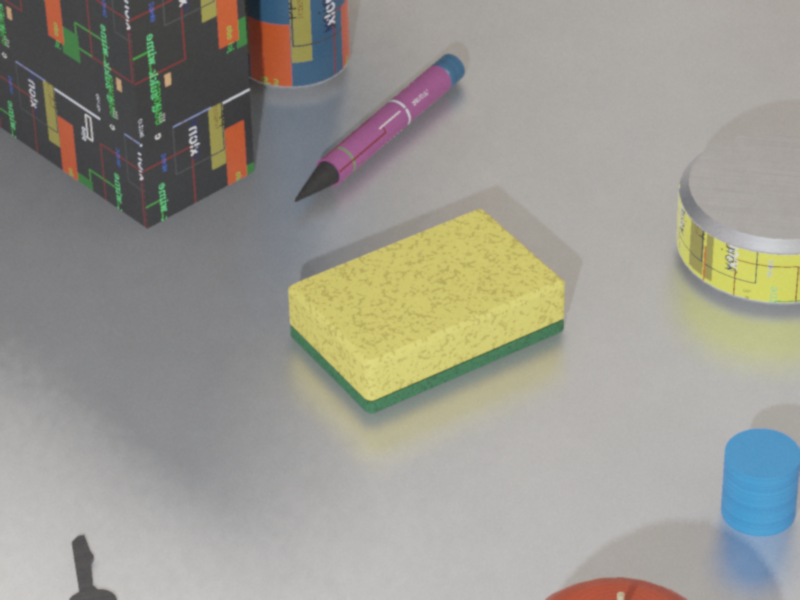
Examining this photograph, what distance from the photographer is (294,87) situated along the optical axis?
4.548 feet

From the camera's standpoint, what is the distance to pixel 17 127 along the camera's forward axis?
135.9 cm

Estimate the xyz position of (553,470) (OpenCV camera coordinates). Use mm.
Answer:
(60, 67, 1183)

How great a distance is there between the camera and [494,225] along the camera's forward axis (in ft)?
4.145

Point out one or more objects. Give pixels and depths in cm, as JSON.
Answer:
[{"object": "sponge", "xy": [426, 310], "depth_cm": 122.0}, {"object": "cylinder", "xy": [760, 482], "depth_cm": 113.4}]

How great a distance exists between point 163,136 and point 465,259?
0.478ft

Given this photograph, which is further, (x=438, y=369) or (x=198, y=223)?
(x=198, y=223)

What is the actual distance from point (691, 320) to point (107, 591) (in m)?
0.282

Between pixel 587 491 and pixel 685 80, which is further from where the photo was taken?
pixel 685 80

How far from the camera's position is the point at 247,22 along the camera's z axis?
137.4 centimetres

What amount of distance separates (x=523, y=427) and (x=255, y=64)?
0.879 feet

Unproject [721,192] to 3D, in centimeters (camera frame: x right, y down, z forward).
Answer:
(13.5, -4.5, 126.6)

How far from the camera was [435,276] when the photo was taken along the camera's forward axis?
4.058ft

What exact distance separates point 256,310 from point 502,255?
0.350ft

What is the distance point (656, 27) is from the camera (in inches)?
56.23

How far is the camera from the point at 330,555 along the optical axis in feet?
3.763

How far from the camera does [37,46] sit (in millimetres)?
1311

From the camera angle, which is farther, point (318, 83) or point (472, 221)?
point (318, 83)
